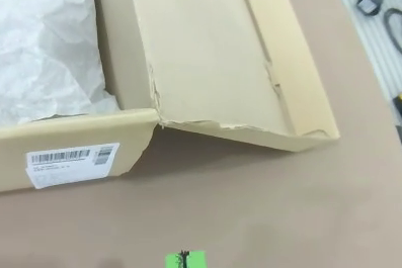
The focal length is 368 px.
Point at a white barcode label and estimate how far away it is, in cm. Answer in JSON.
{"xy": [70, 162], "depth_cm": 20.2}
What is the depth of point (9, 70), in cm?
18.1
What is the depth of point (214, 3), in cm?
28.4
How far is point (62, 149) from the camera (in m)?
0.184
